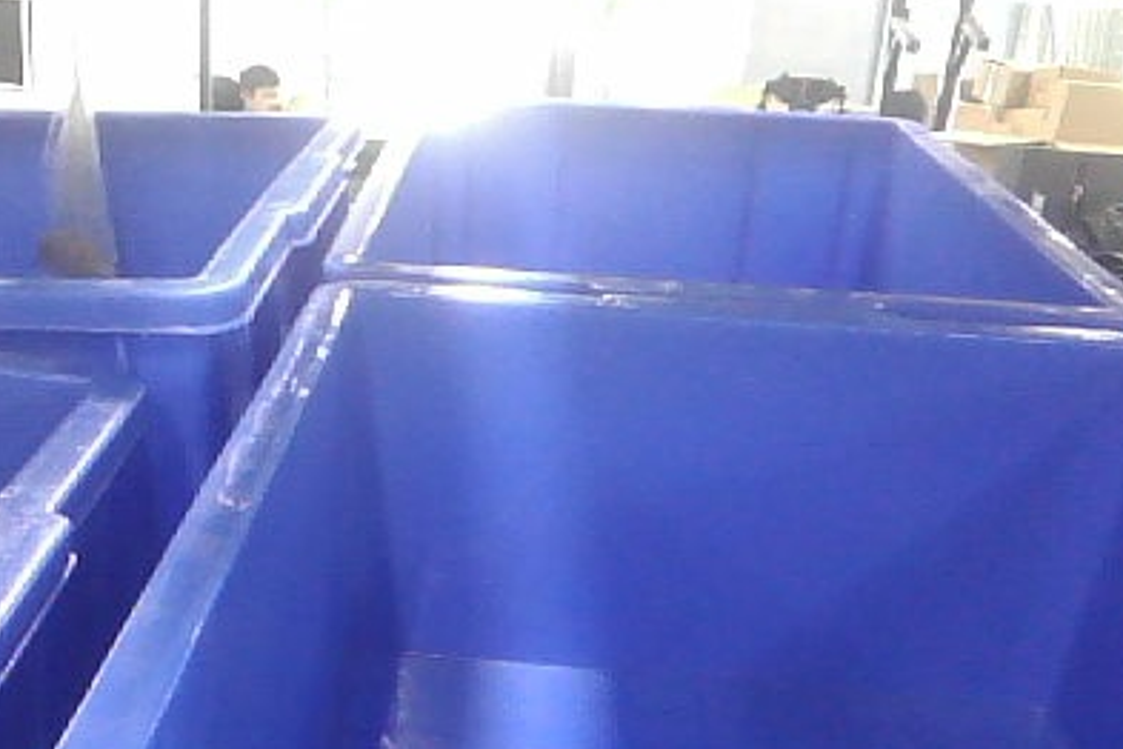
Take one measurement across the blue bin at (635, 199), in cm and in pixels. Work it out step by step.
True span ≈ 34.3 cm
Opposite edges: (367, 182), (1045, 227)
Apparent span = √((1045 - 367)² + (227 - 182)²) = 679 px
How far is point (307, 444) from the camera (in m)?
0.47
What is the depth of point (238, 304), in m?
0.49
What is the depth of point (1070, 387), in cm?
56.2
